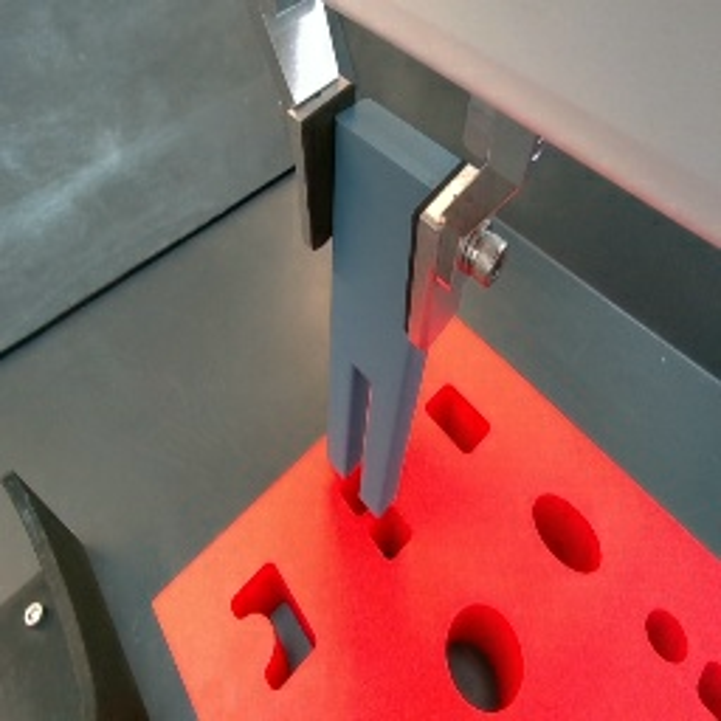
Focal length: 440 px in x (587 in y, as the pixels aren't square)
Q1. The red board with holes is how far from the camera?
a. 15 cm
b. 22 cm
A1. b

